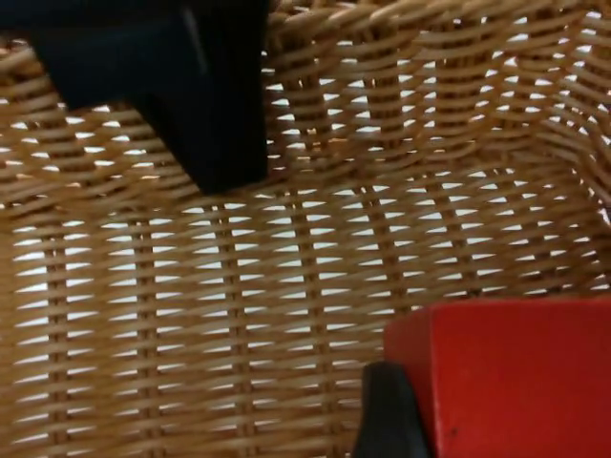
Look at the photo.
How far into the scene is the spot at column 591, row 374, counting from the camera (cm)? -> The z-distance from the camera to the spot at column 591, row 374 is 9.1 cm.
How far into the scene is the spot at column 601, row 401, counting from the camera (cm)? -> The z-distance from the camera to the spot at column 601, row 401 is 9.0 cm.
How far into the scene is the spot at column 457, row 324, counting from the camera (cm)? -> The z-distance from the camera to the spot at column 457, row 324 is 9.5 cm.
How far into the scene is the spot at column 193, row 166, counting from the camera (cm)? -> The z-distance from the camera to the spot at column 193, row 166 is 18.0 cm.
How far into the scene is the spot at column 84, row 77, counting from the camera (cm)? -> The z-distance from the camera to the spot at column 84, row 77 is 10.0 cm.
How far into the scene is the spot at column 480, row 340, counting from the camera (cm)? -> The z-distance from the camera to the spot at column 480, row 340 is 9.4 cm.
